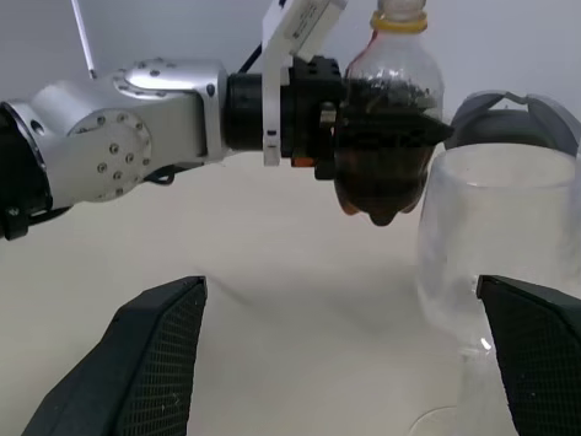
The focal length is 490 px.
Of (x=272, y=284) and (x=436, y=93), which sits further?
(x=272, y=284)

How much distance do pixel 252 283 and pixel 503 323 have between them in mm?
323

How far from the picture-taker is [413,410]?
0.903 ft

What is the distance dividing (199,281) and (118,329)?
0.03 metres

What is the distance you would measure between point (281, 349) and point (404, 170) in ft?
0.48

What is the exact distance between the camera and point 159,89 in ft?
0.89

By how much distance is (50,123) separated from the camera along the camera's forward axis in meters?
0.24

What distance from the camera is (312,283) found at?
0.40 meters

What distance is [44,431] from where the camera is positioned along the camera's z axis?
0.06 m

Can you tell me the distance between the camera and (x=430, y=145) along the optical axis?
0.28 metres

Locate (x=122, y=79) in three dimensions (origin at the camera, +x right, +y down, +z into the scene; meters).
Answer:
(-0.093, -0.076, 0.274)

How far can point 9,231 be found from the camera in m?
0.25

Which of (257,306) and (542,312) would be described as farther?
(257,306)

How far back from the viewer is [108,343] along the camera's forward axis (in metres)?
0.07

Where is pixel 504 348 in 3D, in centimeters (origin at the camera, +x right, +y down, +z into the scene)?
(4.1, 2.5, 9.3)

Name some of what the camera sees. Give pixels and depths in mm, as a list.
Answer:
- bottle (386, 179): 296 mm

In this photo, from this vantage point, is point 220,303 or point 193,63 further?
point 220,303

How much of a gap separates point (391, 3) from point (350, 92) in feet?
0.17
